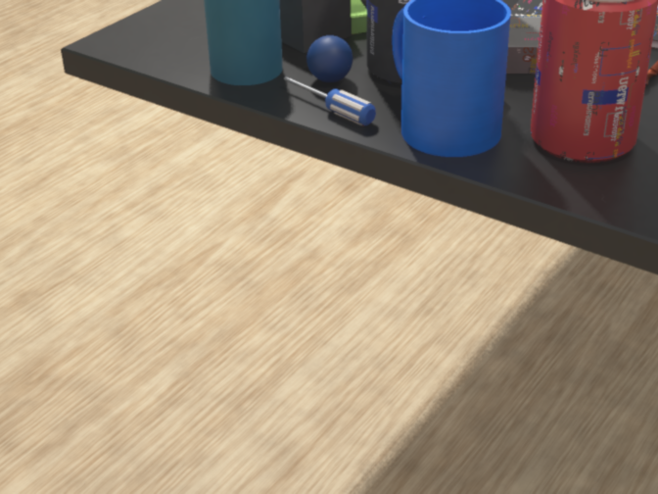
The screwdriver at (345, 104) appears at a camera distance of 0.948 m.
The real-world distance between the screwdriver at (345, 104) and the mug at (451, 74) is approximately 0.122 m.
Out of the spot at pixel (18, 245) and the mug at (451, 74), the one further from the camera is the spot at pixel (18, 245).
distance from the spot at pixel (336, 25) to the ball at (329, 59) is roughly 0.106 m
